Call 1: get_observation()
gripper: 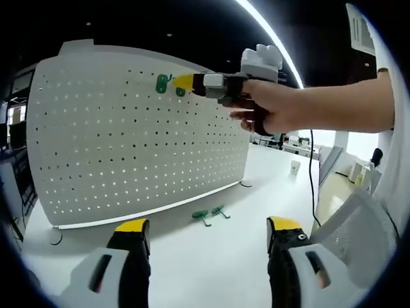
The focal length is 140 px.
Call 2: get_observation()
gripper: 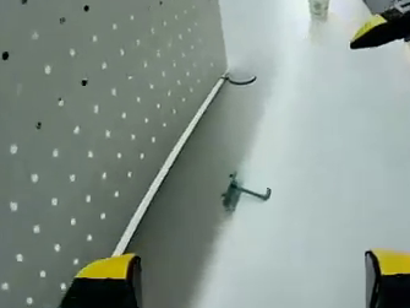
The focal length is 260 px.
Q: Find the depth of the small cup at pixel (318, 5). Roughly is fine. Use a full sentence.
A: In camera coordinates, the small cup at pixel (318, 5) has a depth of 624 mm.
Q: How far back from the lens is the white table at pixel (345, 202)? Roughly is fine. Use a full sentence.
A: The white table at pixel (345, 202) is at a depth of 230 mm.
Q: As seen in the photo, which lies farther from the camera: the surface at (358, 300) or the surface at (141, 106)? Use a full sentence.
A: In terms of distance to the camera, between the surface at (358, 300) and the surface at (141, 106) the larger belongs to the surface at (141, 106).
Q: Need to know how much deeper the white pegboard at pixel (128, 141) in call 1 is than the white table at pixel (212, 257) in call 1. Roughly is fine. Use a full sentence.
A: Measured from the camera, the white pegboard at pixel (128, 141) in call 1 sits behind the white table at pixel (212, 257) in call 1 by 32 mm.
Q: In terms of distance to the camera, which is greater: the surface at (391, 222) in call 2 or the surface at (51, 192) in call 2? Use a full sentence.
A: Measured from the camera, the farther of the surface at (391, 222) in call 2 and the surface at (51, 192) in call 2 is the surface at (391, 222) in call 2.
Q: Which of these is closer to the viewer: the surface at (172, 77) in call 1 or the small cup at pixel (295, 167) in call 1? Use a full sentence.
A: For the surface at (172, 77) in call 1 versus the small cup at pixel (295, 167) in call 1, closer to the camera is the surface at (172, 77) in call 1.
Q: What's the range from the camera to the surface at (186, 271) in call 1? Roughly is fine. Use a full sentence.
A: Measured from the camera, the surface at (186, 271) in call 1 is 171 mm away.
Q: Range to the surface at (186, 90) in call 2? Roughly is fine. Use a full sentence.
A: Measured from the camera, the surface at (186, 90) in call 2 is 337 mm away.
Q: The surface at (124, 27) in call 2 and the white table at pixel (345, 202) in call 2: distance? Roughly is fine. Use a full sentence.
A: The estimated distance from the white table at pixel (345, 202) in call 2 to the surface at (124, 27) in call 2 is 272 mm.
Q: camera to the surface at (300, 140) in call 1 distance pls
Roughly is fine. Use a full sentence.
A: The distance between the lens and the surface at (300, 140) in call 1 is 3219 mm.
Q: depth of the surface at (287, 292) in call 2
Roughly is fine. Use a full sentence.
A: The distance from the camera to the surface at (287, 292) in call 2 is 185 mm.
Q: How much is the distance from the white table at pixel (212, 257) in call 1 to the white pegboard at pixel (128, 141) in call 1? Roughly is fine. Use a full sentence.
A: Between the white table at pixel (212, 257) in call 1 and the white pegboard at pixel (128, 141) in call 1, the distance is 282 mm.
